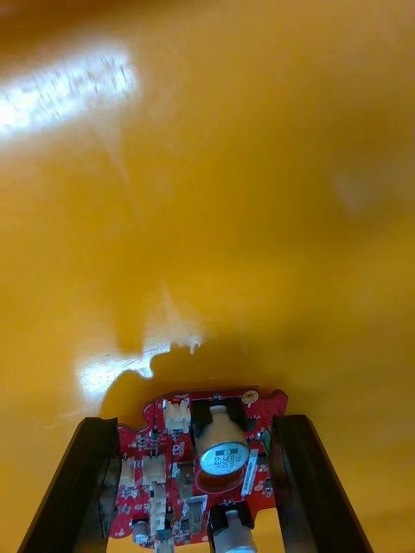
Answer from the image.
Tell me the distance between the camera and the round red circuit board at (204,467). Answer: approximately 0.105 metres
Tell me the distance between the camera and the surface at (270,92). Answer: approximately 0.085 metres
Tell me the distance between the camera and the surface at (283,21). Answer: approximately 0.079 metres
